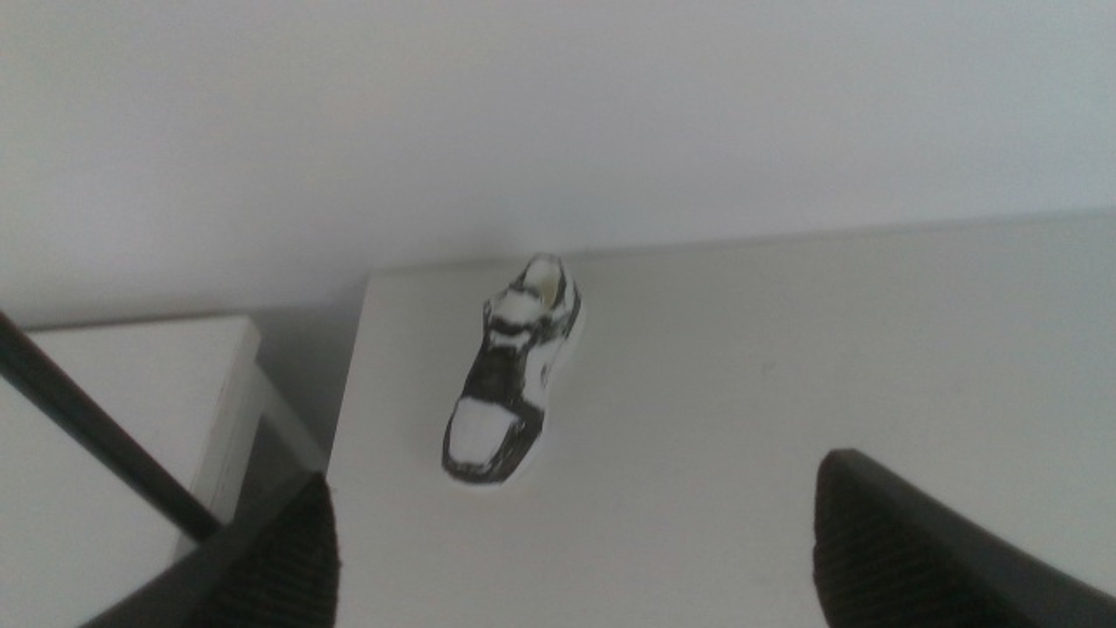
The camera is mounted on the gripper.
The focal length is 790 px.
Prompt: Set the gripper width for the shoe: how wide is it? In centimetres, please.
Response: 5

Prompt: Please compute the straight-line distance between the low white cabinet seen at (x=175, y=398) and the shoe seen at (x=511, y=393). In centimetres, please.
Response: 27

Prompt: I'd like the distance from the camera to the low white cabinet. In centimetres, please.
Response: 58

